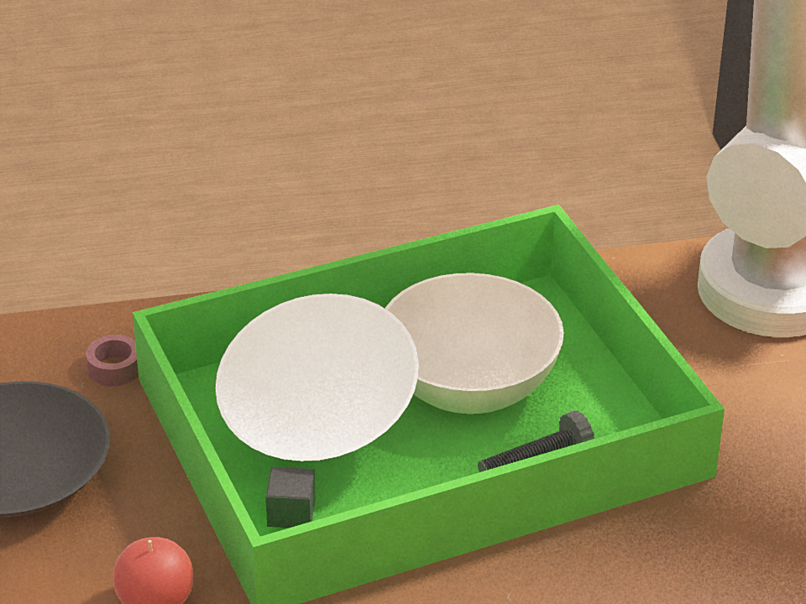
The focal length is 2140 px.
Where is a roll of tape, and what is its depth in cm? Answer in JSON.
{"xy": [115, 370], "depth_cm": 183.0}
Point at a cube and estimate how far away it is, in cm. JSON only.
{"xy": [290, 497], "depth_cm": 168.1}
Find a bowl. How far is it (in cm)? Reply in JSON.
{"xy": [478, 340], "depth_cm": 187.1}
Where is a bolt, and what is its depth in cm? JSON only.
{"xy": [564, 438], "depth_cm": 175.2}
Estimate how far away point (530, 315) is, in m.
1.851
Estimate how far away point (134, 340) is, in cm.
186.0
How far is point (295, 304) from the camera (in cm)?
180.0
